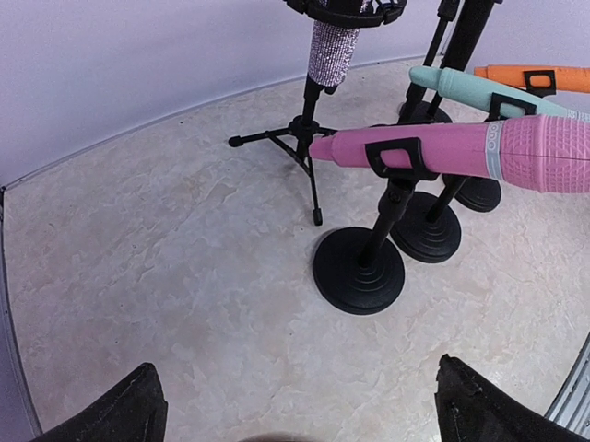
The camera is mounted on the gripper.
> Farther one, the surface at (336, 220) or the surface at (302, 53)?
The surface at (302, 53)
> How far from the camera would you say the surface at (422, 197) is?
Approximately 0.445 m
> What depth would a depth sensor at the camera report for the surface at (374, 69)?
Approximately 0.674 m
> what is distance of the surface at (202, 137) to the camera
Approximately 0.485 m
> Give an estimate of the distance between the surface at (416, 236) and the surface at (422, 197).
Approximately 0.072 m
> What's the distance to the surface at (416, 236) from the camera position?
Approximately 0.404 m
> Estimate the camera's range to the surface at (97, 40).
Approximately 0.350 m
